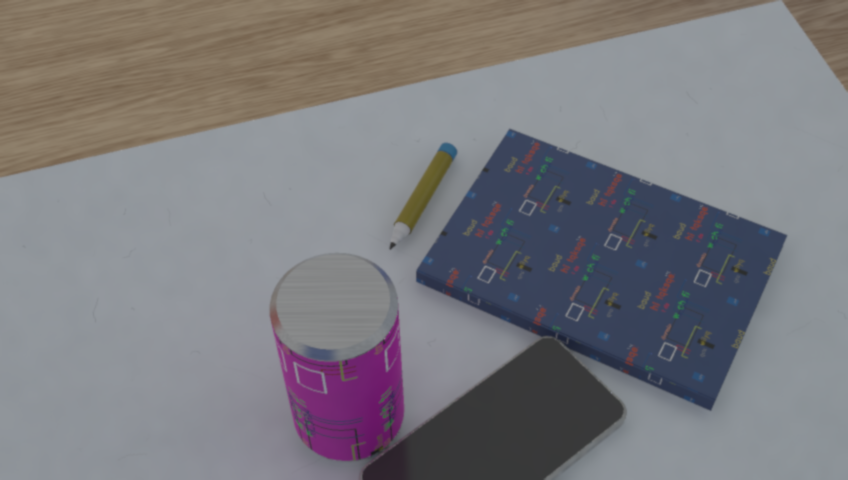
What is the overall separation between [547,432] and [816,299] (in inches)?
7.92

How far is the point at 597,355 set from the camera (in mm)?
697

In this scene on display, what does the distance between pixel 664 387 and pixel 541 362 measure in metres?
0.075

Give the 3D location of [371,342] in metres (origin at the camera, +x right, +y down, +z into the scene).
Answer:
(-0.026, 0.051, 0.573)

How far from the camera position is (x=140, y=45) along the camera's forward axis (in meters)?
2.001

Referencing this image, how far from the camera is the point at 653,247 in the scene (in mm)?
737

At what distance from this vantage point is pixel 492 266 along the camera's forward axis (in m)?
0.730

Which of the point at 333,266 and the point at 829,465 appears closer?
the point at 333,266

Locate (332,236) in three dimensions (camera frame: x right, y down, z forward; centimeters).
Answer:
(-6.1, -0.2, 76.2)

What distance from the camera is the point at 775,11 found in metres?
0.884

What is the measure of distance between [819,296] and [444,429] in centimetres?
25.7

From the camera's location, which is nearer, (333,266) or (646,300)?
(333,266)

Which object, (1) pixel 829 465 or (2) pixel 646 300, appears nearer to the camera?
(1) pixel 829 465

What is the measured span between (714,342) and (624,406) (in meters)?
0.071

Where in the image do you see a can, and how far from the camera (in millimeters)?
(340, 354), 569 millimeters

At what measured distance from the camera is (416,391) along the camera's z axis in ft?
2.270

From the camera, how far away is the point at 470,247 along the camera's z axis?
2.425 feet

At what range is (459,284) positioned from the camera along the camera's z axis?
2.369 ft
